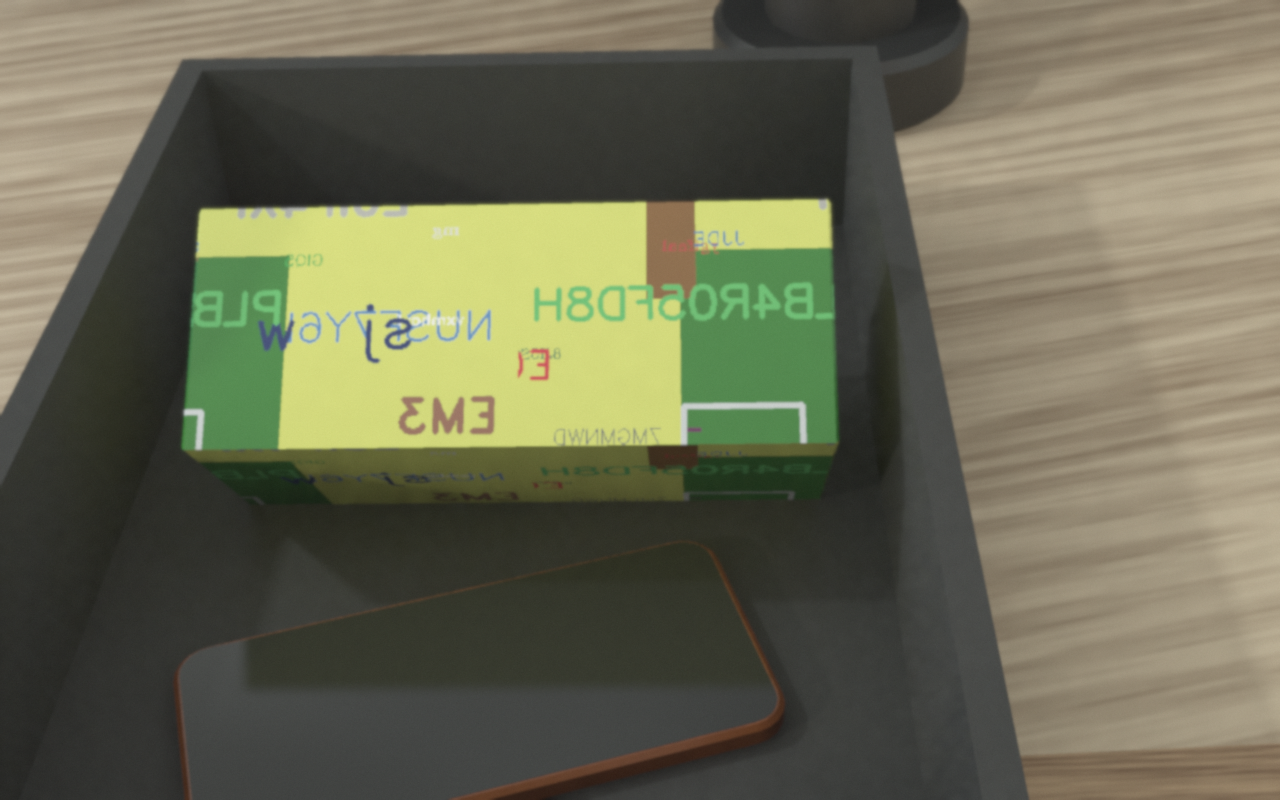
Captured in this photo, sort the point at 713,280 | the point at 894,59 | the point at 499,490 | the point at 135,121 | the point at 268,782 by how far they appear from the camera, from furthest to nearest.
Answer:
the point at 135,121 > the point at 894,59 > the point at 499,490 > the point at 713,280 > the point at 268,782

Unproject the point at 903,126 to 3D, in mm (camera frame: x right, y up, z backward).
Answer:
(113, 117, -712)

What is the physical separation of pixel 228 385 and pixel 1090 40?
0.479 metres

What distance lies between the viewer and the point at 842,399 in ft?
1.864

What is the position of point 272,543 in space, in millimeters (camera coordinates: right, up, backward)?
(-115, -45, -520)

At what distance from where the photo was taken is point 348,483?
19.94 inches

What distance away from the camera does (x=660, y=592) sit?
0.487 metres

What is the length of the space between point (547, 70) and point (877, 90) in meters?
0.122

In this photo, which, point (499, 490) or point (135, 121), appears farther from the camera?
point (135, 121)

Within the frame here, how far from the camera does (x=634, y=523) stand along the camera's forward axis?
0.522 m

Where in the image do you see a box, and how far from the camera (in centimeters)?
(515,352), 47.1 centimeters

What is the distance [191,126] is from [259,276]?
14.9 centimetres

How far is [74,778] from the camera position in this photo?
1.475 ft

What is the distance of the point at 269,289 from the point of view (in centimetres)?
47.9

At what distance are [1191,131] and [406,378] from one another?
400mm

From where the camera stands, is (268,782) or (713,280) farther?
(713,280)

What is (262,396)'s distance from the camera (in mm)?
470

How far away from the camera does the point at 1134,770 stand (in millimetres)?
445
